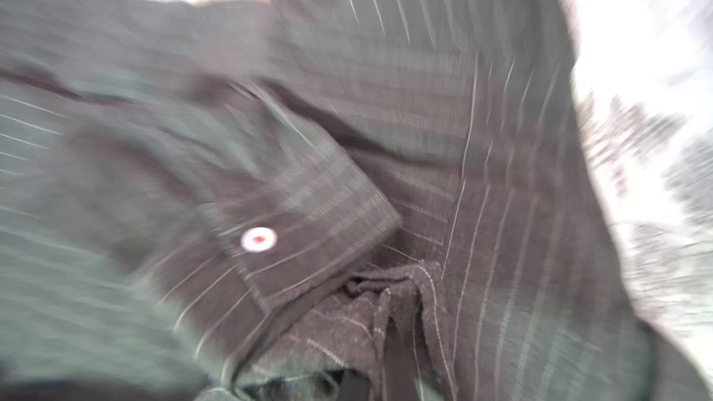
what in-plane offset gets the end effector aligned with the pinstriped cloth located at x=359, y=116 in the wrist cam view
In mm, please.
left 8 / up 47
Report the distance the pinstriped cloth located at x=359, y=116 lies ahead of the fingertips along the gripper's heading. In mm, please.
85
